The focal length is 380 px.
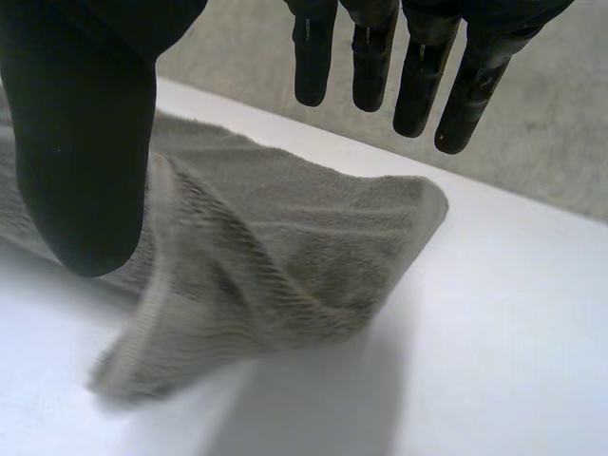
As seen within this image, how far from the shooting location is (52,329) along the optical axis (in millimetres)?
336

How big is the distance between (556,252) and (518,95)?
25.3cm

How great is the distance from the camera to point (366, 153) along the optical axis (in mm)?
634

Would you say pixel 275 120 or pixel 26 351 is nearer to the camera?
pixel 26 351

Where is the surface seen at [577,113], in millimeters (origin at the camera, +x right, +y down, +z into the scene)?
(410, -166, 550)

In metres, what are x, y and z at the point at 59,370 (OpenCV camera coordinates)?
(-0.203, 0.122, 0.312)

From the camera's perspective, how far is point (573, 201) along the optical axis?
1.956 ft

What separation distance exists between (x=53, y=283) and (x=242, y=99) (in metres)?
0.487

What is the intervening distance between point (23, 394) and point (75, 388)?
37mm

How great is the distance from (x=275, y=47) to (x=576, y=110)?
0.492 metres

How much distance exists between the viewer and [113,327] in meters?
0.346

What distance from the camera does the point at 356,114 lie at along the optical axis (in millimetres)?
664

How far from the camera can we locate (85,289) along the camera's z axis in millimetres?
370

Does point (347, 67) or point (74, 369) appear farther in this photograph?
point (347, 67)

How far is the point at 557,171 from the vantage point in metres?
0.588

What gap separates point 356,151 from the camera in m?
0.633

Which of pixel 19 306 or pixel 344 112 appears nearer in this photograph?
pixel 19 306

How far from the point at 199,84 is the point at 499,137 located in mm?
559

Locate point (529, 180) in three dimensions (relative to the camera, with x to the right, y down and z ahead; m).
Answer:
(0.374, -0.072, 0.607)

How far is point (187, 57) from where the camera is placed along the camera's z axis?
2.407ft

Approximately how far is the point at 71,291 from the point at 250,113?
1.454 ft
